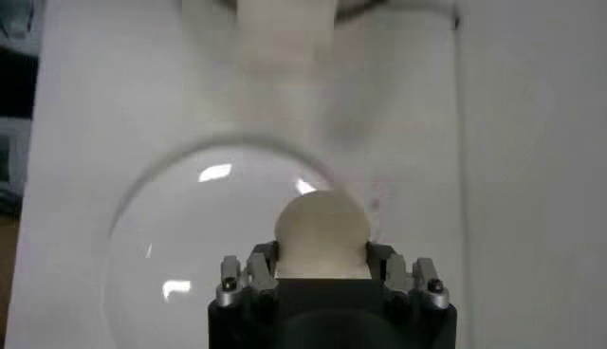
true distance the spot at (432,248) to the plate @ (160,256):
38 centimetres
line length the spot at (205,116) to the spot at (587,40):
44 centimetres
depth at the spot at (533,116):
37 centimetres
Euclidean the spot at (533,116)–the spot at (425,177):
16 centimetres
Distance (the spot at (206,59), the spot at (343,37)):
21 centimetres
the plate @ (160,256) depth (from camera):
38 centimetres
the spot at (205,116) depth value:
42 centimetres
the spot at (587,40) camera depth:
32 centimetres
